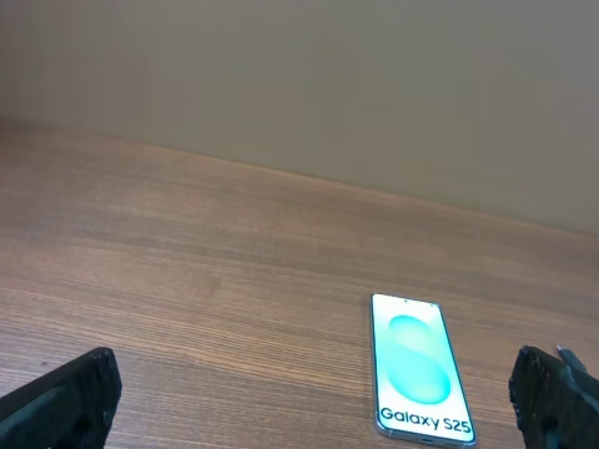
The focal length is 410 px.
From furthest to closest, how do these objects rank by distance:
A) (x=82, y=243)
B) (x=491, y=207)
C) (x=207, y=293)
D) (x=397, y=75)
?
1. (x=491, y=207)
2. (x=397, y=75)
3. (x=82, y=243)
4. (x=207, y=293)

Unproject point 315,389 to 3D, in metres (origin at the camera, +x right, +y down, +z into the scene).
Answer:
(0.012, 0.121, 0.295)

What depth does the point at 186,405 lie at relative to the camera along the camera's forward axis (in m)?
0.269

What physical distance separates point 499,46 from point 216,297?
47.6cm

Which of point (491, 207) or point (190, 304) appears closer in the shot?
point (190, 304)

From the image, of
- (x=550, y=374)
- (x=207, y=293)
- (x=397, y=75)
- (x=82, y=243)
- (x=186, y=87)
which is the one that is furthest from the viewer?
(x=186, y=87)

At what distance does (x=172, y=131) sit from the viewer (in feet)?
2.062

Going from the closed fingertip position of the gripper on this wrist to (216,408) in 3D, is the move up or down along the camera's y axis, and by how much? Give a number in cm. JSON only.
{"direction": "down", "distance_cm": 8.8}

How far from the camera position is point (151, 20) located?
0.552 m

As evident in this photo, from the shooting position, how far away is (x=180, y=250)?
0.417 metres

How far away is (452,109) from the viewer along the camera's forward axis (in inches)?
22.20

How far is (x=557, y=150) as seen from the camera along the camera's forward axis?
1.885 ft

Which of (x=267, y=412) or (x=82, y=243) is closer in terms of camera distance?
(x=267, y=412)

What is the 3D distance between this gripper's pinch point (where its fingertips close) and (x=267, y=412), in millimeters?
203

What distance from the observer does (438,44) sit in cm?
52.4

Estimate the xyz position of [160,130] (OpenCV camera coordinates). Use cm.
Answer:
(-21.2, -14.4, 63.0)

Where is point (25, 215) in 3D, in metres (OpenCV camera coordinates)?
(-0.282, -0.010, 0.428)

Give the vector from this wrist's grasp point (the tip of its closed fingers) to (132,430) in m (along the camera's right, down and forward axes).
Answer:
(-0.105, 0.092, 0.154)

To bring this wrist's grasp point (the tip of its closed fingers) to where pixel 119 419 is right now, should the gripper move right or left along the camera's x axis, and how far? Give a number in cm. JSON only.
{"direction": "left", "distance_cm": 11.6}

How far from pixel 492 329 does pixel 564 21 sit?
40.6 cm

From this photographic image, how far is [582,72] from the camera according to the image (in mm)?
520

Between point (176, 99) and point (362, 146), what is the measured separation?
28.3cm

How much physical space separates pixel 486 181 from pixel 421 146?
11.9cm

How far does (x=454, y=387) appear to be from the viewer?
306 mm

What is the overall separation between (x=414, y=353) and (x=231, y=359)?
14.9cm

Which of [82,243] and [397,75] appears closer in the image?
[82,243]

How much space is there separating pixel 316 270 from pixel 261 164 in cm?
27.0
